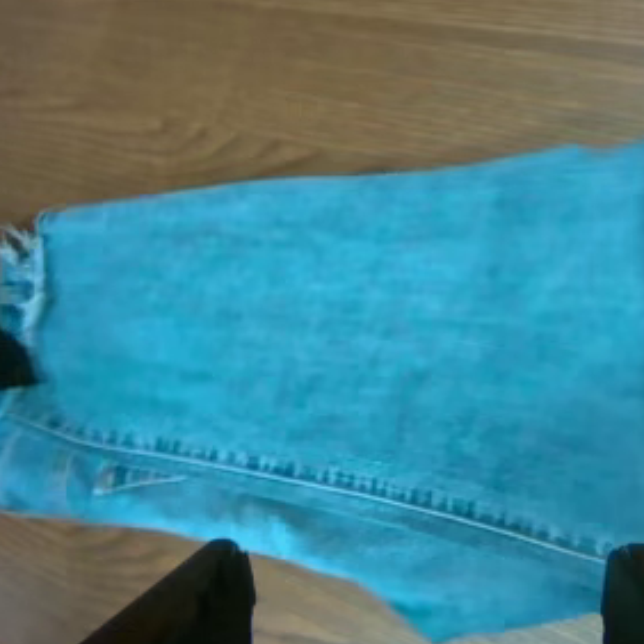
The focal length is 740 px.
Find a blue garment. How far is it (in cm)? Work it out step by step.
Location: (364, 359)
Edge pixels: (308, 179), (337, 573)
Size in pixels = √((337 − 308)² + (573 − 179)²) = 395 px
Actual size ≈ 24.0 cm
Distance = focal length × actual size / size in pixels = 740 × 24.0 / 395 = 45.0 cm
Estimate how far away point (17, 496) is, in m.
0.525
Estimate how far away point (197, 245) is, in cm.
49.3
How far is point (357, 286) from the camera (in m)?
0.448
